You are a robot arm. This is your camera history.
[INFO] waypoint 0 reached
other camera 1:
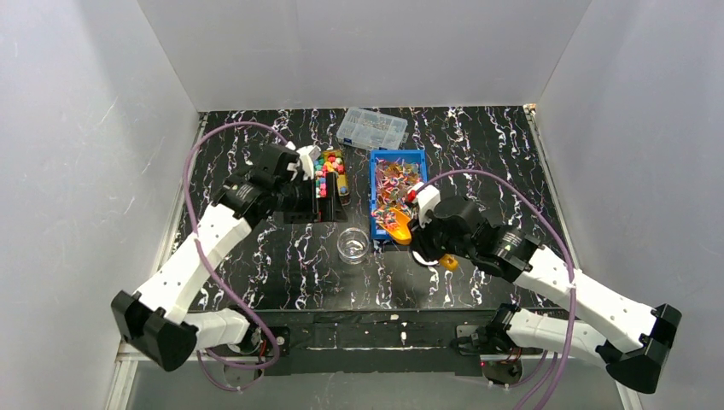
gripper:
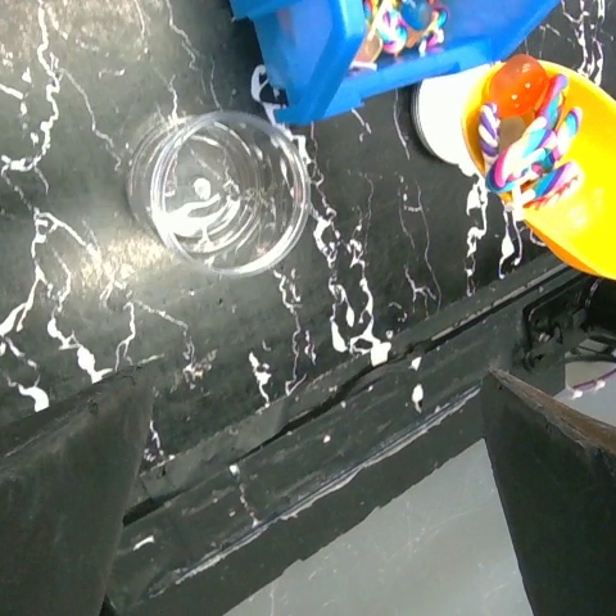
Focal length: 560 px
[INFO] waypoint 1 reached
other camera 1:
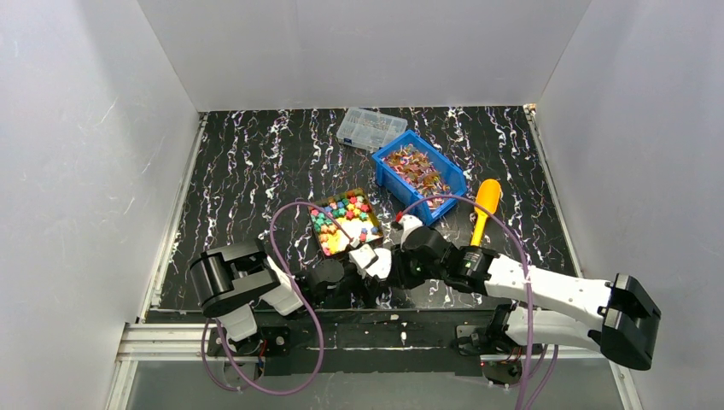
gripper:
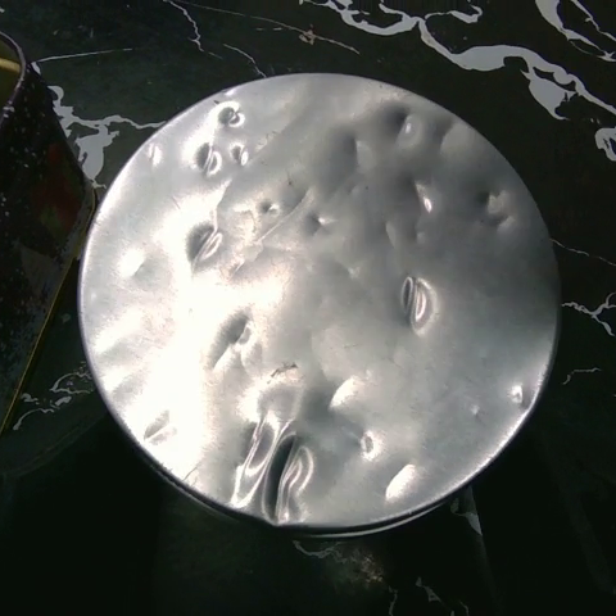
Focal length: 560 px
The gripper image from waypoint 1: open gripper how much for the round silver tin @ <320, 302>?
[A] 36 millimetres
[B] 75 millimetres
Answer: B
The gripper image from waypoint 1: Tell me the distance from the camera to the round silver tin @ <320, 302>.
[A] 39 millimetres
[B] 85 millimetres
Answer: B
